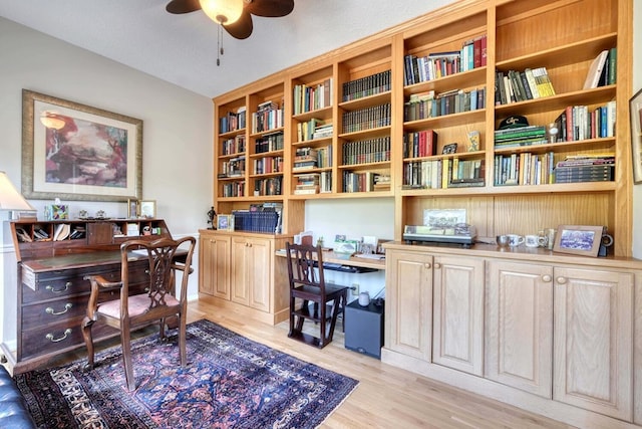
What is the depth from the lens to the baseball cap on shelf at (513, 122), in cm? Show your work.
Edges: (498, 126), (528, 122)
Real span across the view ≈ 22.9 cm
Span in pixels = √((528 − 498)² + (126 − 122)²) = 30 px
Focal length ≈ 280 px
Distance from the camera = focal length × real span / span in pixels = 280 × 22.9 / 30 = 213.7 cm
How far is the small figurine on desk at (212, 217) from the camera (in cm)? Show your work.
Edges: (211, 206), (211, 229)
Real span across the view ≈ 31.8 cm
Span in pixels = 229 − 206 = 23 px
Distance from the camera = focal length × real span / span in pixels = 280 × 31.8 / 23 = 387.1 cm
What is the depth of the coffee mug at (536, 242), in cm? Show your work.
Edges: (524, 240), (546, 242)
Real span across the view ≈ 16.4 cm
Span in pixels = √((546 − 524)² + (242 − 240)²) = 22 px
Distance from the camera = focal length × real span / span in pixels = 280 × 16.4 / 22 = 208.7 cm
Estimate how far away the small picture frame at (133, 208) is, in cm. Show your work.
Edges: (133, 199), (133, 218)
Real span across the view ≈ 21.7 cm
Span in pixels = 218 − 199 = 19 px
Distance from the camera = focal length × real span / span in pixels = 280 × 21.7 / 19 = 319.8 cm
